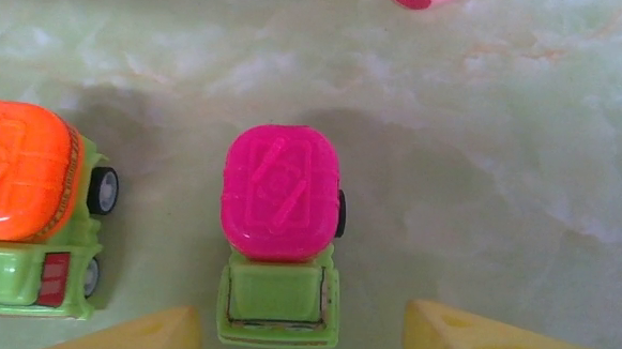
Prompt: Suppose the orange-topped truck at (19, 202) is dragged straight away from the pink-topped truck at (279, 224). Which way does it move in the camera's view, right or left?
Response: Left

Prompt: In the image, which direction should the pink-topped truck at (279, 224) be nudged to increase its distance from the orange-topped truck at (19, 202), left or right?
Response: Right

